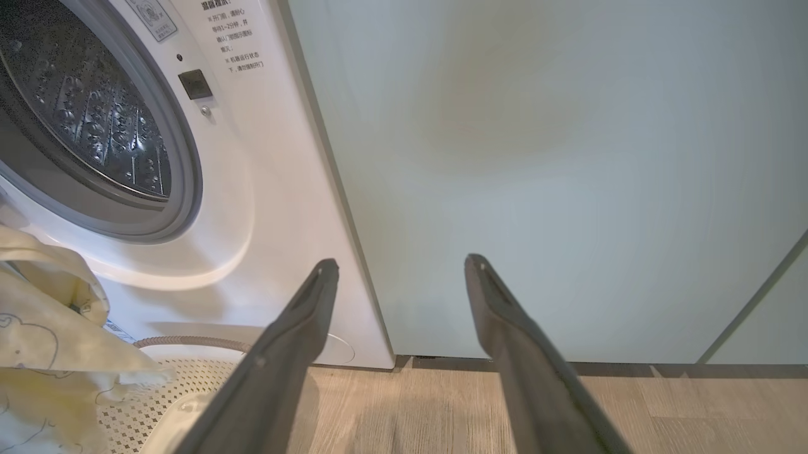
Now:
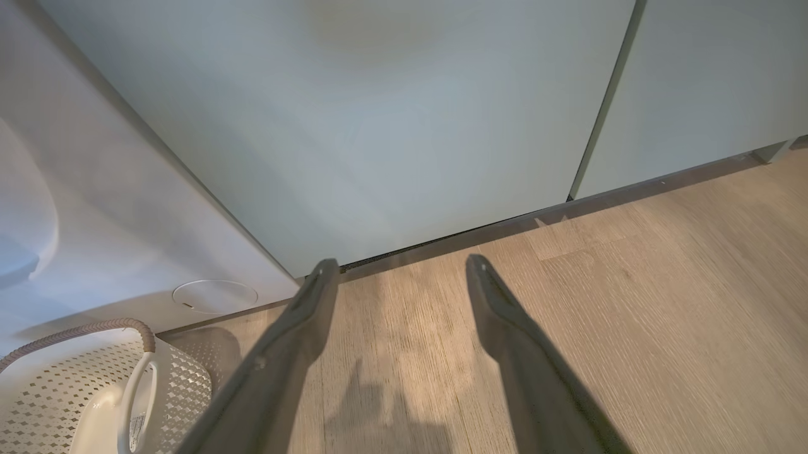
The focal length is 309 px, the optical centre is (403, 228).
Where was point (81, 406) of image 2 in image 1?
[171, 401]
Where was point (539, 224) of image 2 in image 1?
[654, 374]
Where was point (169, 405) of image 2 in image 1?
hidden
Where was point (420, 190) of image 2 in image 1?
[547, 313]
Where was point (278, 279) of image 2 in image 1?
[379, 348]
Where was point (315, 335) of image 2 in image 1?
on the gripper
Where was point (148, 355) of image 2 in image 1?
hidden
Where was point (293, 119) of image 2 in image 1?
[465, 233]
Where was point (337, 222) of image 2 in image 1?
[457, 319]
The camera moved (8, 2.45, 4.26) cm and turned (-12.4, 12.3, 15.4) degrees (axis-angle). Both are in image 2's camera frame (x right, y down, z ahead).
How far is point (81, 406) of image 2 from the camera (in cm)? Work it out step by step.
Same point in image 1: (171, 401)
Lens distortion: too large to triangulate
Depth by eye ≈ 47.1 cm
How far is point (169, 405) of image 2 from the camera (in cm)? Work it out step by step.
Same point in image 1: hidden, so can't triangulate
Depth by eye ≈ 36.3 cm
